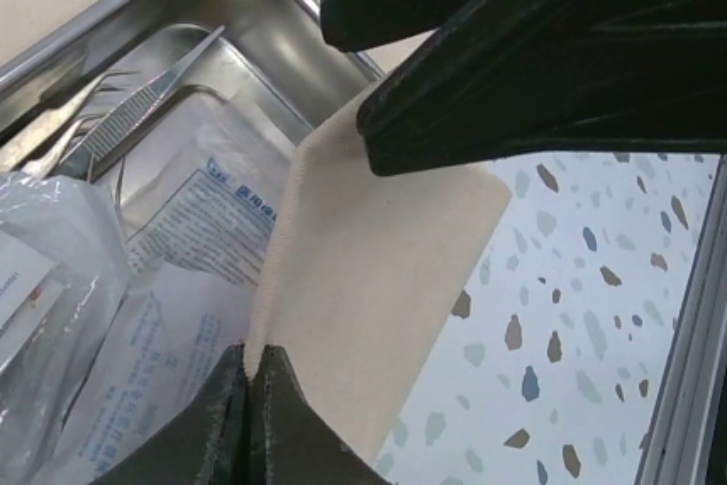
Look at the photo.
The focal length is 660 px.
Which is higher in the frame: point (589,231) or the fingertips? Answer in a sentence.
In the frame, point (589,231) appears higher than the fingertips.
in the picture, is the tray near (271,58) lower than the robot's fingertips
No.
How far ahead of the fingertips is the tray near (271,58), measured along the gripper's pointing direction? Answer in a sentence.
Depth-wise, along the approach, the tray near (271,58) lies in front of the fingers by 0.181 m.
